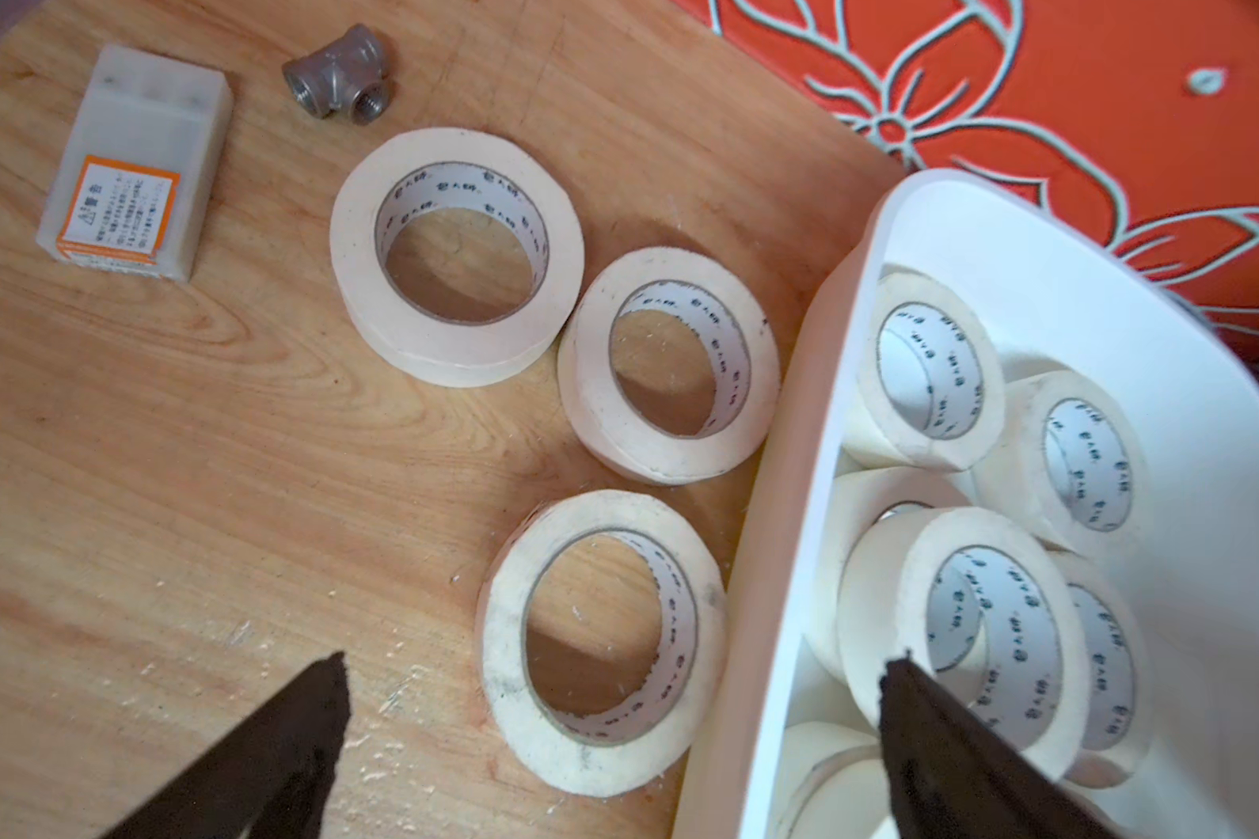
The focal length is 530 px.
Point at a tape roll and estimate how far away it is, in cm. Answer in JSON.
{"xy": [441, 168], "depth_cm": 26.3}
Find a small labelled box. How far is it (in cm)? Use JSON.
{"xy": [130, 191], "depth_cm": 22.9}
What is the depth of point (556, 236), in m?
0.269
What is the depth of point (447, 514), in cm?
25.3
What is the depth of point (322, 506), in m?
0.238
